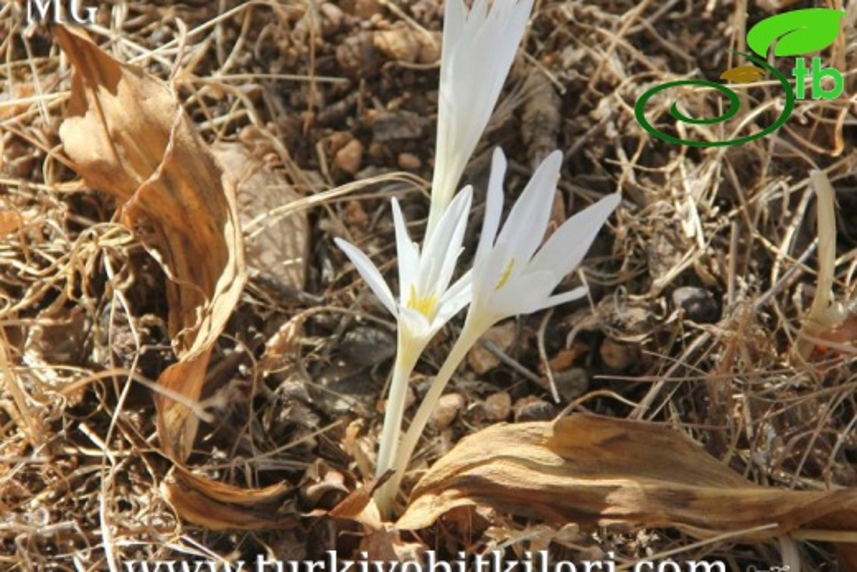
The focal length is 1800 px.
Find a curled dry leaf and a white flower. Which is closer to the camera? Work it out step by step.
Curled dry leaf: pixel (159, 208), depth ≈ 43.2 cm
White flower: pixel (511, 274), depth ≈ 37.8 cm
Compare the depths: 37.8 < 43.2
Closer: white flower
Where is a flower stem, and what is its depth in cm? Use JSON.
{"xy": [430, 404], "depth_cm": 39.6}
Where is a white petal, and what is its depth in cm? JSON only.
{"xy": [491, 205], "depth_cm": 37.1}
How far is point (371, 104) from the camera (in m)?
0.479
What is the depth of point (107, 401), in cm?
43.9
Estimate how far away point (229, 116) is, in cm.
47.7
